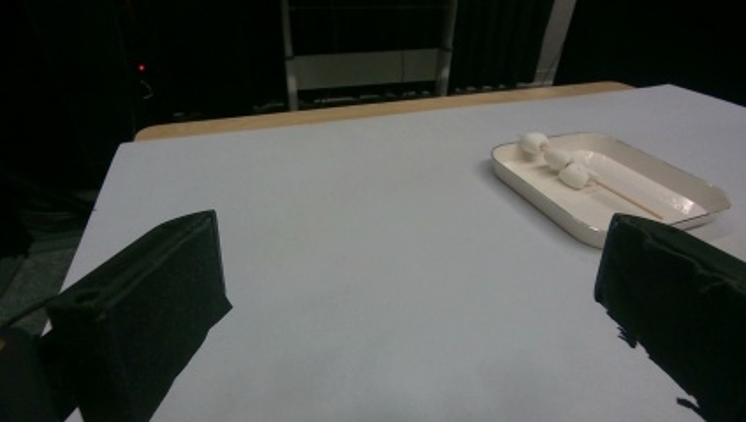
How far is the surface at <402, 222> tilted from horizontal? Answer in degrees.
0 deg
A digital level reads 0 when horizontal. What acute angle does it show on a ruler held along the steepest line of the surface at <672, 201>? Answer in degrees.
2 deg
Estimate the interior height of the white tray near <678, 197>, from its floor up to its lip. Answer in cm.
1.7cm
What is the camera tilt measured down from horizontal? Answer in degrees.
35 deg
